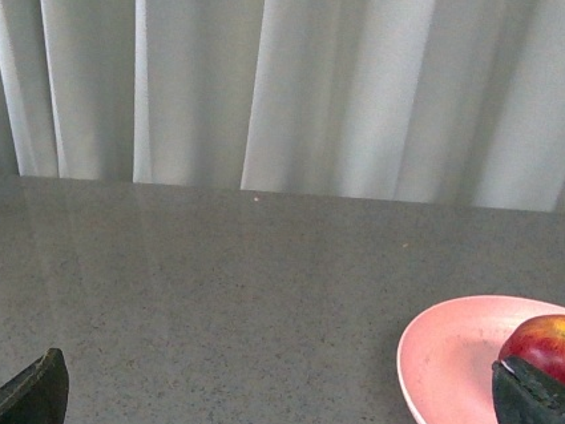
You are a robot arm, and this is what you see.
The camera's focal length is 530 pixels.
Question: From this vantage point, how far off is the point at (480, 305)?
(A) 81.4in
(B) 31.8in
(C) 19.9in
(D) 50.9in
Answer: (C)

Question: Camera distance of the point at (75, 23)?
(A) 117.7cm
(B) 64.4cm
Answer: (B)

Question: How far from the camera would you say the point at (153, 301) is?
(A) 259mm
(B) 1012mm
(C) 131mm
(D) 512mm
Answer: (D)

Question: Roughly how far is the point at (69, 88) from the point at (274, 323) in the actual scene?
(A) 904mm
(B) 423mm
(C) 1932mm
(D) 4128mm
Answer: (B)

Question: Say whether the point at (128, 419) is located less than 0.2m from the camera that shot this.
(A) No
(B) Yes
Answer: (A)

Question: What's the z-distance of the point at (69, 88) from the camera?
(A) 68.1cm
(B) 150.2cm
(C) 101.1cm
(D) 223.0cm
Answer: (A)

